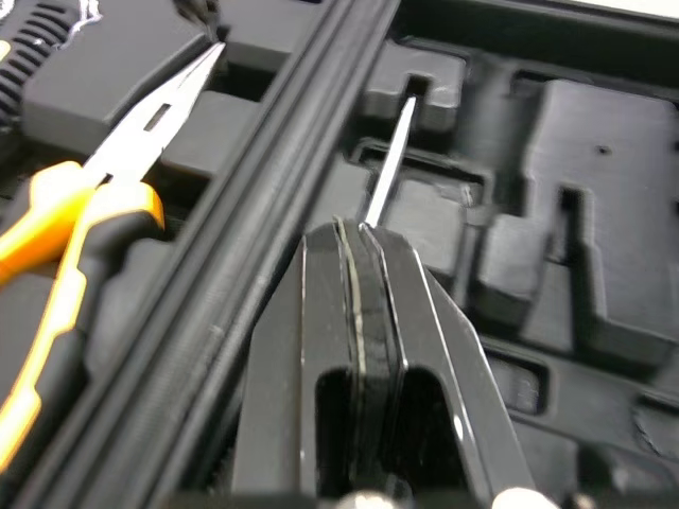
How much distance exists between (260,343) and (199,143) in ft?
0.257

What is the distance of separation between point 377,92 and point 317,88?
19 millimetres

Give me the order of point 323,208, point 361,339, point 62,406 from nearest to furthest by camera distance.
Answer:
point 361,339 → point 62,406 → point 323,208

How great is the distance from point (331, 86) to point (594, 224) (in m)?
0.085

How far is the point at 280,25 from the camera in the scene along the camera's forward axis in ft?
0.486

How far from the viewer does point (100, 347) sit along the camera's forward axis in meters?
0.087

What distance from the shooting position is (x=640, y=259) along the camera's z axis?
10.3cm

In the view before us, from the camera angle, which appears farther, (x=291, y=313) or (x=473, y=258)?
(x=473, y=258)

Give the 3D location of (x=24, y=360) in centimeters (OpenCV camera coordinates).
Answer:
(-6.7, 2.3, 8.8)

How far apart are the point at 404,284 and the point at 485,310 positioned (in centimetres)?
4.5

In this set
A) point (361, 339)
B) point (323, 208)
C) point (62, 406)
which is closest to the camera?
point (361, 339)

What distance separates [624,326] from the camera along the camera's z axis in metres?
0.095

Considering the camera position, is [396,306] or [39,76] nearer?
[396,306]

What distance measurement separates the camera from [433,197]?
0.384 feet

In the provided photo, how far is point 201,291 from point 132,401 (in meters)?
0.026

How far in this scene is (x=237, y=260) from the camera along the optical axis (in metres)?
0.095

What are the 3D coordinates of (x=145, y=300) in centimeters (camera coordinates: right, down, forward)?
(-4.2, 1.0, 9.0)

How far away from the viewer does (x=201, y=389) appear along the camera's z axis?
0.265 ft

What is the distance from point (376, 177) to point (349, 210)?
0.017m

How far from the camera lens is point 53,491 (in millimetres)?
73

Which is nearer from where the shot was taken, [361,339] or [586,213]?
[361,339]

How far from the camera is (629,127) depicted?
0.127 meters

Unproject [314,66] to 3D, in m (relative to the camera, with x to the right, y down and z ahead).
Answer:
(-0.008, -0.060, 0.133)
